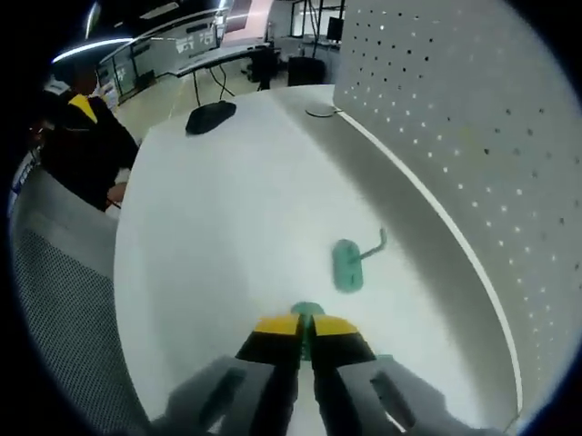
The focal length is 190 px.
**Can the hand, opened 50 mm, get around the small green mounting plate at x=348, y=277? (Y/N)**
Y

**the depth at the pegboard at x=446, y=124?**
139 mm

